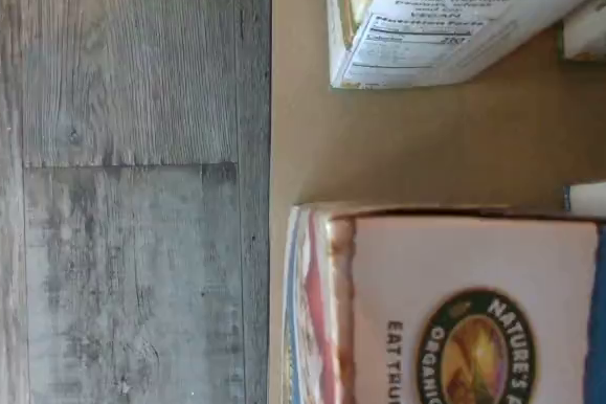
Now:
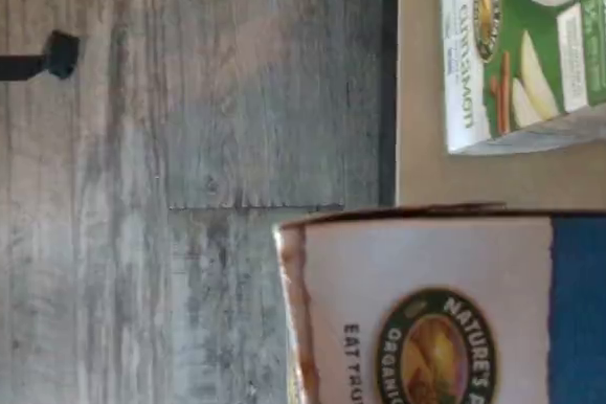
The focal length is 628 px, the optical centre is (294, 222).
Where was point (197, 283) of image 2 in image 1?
[58, 257]
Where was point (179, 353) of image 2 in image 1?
[36, 341]
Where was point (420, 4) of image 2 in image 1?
out of view
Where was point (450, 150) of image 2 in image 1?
[332, 82]
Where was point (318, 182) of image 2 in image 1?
[205, 134]
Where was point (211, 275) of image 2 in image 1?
[76, 249]
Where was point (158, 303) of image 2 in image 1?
[12, 280]
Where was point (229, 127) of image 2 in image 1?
[96, 66]
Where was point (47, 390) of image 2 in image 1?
out of view
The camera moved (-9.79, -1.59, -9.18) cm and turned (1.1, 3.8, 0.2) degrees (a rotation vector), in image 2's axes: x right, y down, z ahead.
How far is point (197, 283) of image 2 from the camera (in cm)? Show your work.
In image 1: (58, 257)
Lens distortion: small
Without the rotation = (58, 257) rotated by (-1.1, -3.8, -0.2) degrees = (9, 271)
Disparity in x = 9 - 197 = -188 px
Pixels from centre = 9 - 294 = -285 px
Depth = (focal length * move right - pixels from centre * move ahead) / disparity = (628 * (-9.79) - (-285) * (-9.18)) / (-188) = (-6148.12 - 2616.3) / (-188) = -8764.42 / (-188) = 46.6 cm
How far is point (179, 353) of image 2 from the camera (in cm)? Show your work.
In image 1: (36, 341)
Lens distortion: small
Without the rotation = (36, 341) rotated by (-1.1, -3.8, -0.2) degrees = (-15, 358)
Disparity in x = -15 - 179 = -194 px
Pixels from centre = -15 - 294 = -309 px
Depth = (focal length * move right - pixels from centre * move ahead) / disparity = (628 * (-9.79) - (-309) * (-9.18)) / (-194) = (-6148.12 - 2836.62) / (-194) = -8984.74 / (-194) = 46.3 cm
